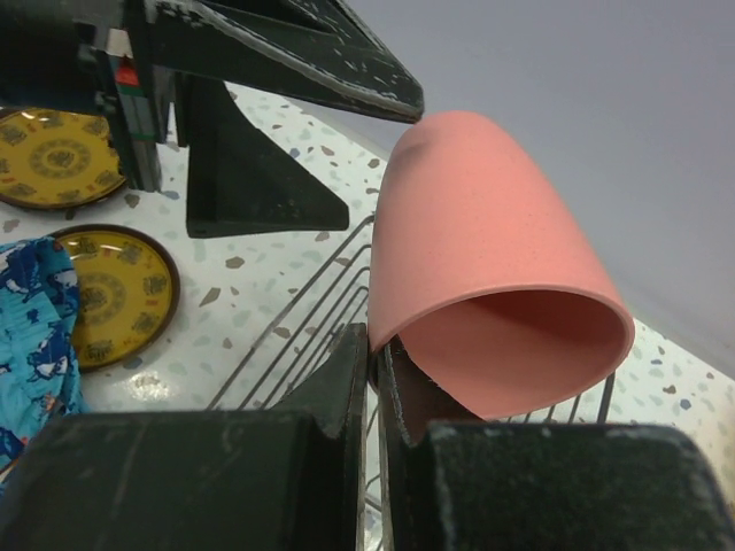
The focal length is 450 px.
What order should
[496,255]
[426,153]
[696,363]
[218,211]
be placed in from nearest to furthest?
[496,255], [426,153], [218,211], [696,363]

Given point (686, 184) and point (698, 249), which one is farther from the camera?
point (698, 249)

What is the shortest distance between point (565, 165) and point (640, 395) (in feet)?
0.902

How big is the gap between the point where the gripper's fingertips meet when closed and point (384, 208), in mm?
44

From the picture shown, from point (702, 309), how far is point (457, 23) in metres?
0.445

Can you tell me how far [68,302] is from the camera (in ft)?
1.292

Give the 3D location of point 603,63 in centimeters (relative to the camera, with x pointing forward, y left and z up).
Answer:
(41.5, -21.1, 20.4)

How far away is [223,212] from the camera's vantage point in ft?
0.691

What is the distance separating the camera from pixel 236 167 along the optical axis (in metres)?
0.218

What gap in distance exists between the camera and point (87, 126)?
0.493 metres

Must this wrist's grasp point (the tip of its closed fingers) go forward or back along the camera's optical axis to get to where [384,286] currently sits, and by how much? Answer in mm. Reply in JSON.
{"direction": "back", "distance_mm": 24}

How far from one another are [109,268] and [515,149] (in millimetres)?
409

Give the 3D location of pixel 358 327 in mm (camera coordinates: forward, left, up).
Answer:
(142, 6, -14)

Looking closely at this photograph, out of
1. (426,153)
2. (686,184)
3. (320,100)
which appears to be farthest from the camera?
(686,184)

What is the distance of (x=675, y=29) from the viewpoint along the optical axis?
0.371m

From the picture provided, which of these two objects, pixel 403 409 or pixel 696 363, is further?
pixel 696 363

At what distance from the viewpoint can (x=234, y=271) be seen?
0.466 metres

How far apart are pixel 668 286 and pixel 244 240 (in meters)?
0.510

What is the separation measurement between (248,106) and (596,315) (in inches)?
22.03

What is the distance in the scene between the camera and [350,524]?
68 mm

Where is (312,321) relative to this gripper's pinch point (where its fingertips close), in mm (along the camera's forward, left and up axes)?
(310, 63, -22)

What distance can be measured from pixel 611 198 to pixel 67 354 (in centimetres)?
54.9

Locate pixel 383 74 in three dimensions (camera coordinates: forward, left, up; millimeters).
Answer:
(144, -2, 67)

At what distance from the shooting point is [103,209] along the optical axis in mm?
463

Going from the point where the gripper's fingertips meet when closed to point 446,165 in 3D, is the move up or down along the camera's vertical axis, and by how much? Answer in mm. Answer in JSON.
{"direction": "up", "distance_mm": 56}

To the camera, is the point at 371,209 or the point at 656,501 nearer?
the point at 656,501

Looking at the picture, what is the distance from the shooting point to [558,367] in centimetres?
15.0
